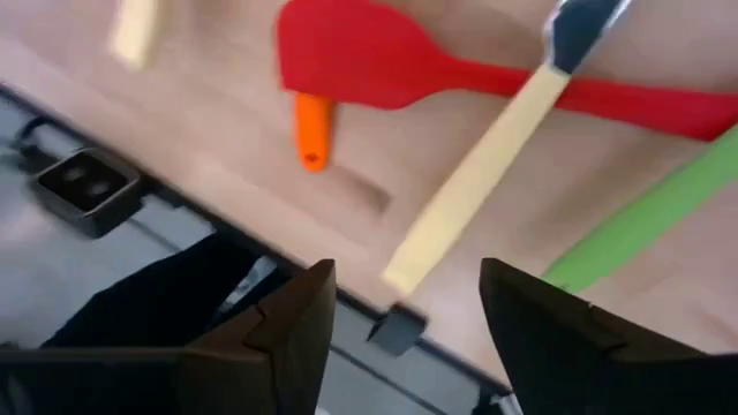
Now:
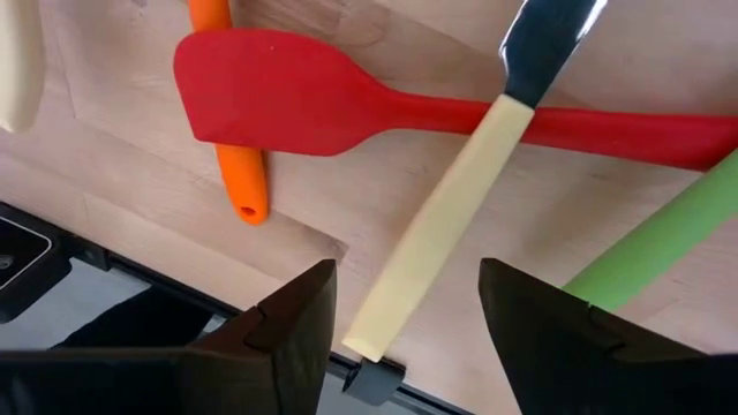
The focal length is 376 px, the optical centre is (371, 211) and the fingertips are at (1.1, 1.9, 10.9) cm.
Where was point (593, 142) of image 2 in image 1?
[616, 109]
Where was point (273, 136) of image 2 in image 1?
[347, 88]
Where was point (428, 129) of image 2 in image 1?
[478, 91]
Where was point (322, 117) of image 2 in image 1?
[391, 74]
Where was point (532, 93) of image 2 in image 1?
[567, 65]
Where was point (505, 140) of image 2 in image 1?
[539, 106]
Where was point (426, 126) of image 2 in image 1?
[476, 88]
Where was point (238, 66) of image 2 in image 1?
[330, 25]
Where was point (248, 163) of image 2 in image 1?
[319, 115]
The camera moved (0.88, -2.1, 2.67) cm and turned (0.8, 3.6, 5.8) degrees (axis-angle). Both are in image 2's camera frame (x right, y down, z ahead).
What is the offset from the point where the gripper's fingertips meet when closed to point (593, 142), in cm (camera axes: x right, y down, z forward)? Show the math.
Match in image 1: (616, 109)
Lens distortion: small
Without the rotation = (616, 109) rotated by (-0.8, -3.6, -5.8) degrees = (572, 96)
Shift in y = 96 - 142 = -46 px
Pixels from centre = 96 - 211 = -115 px
Depth = (focal length × move down - pixels from centre × move ahead) / shift = (376 × (-2.1) - (-115) × 2.67) / (-46) = (-789.6 - (-307.05)) / (-46) = -482.55 / (-46) = 10.5 cm
Right of the camera = (x - centre x) × depth / focal length = (593 - 371) × 10.5 / 376 = 6.2 cm
Down from the camera = (y - centre y) × depth / focal length = (142 - 211) × 10.5 / 376 = -1.9 cm
From the fingertips = (right, down, depth) - fingertips = (6.2, -1.9, 10.5) - (1.1, 1.9, 10.9) = (5.1, -3.8, -0.4) cm
Would closing now pinch that exact spot? no
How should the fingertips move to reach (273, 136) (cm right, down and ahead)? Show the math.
Match in image 1: (347, 88)
Lens distortion: small
Without the rotation = (347, 88) rotated by (-0.8, -3.6, -5.8) degrees = (311, 97)
Shift in y = 97 - 136 = -39 px
Pixels from centre = 97 - 211 = -114 px
Depth = (focal length × move down - pixels from centre × move ahead) / shift = (376 × (-2.1) - (-114) × 2.67) / (-39) = (-789.6 - (-304.38)) / (-39) = -485.22 / (-39) = 12.4 cm
Right of the camera = (x - centre x) × depth / focal length = (273 - 371) × 12.4 / 376 = -3.2 cm
Down from the camera = (y - centre y) × depth / focal length = (136 - 211) × 12.4 / 376 = -2.5 cm
From the fingertips = (right, down, depth) - fingertips = (-3.2, -2.5, 12.4) - (1.1, 1.9, 10.9) = (-4.3, -4.4, 1.5) cm
Would closing now pinch that exact spot? no
